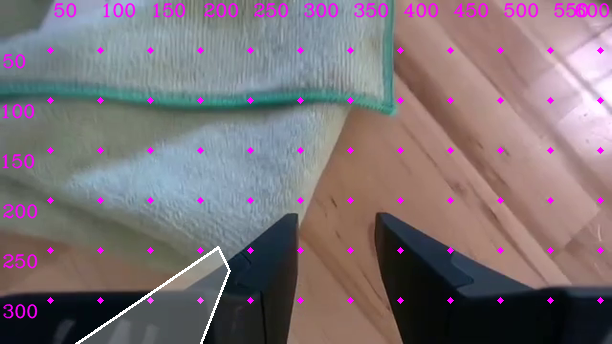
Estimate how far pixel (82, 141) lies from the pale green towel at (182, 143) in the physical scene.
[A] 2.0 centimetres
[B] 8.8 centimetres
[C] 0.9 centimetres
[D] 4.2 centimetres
D
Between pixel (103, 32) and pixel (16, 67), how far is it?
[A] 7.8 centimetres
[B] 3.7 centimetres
B
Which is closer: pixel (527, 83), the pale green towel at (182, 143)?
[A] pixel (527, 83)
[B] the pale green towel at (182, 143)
B
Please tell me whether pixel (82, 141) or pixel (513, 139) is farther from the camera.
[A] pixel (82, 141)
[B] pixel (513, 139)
B
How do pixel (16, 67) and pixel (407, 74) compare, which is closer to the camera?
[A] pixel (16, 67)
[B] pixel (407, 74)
A
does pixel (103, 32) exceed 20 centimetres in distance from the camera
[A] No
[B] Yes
A
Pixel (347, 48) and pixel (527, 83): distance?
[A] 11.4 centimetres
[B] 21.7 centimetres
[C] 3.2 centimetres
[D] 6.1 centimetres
A
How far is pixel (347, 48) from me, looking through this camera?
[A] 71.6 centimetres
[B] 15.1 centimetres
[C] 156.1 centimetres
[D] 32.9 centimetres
B
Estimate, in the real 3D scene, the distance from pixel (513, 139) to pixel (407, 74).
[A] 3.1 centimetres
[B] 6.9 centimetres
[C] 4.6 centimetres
B
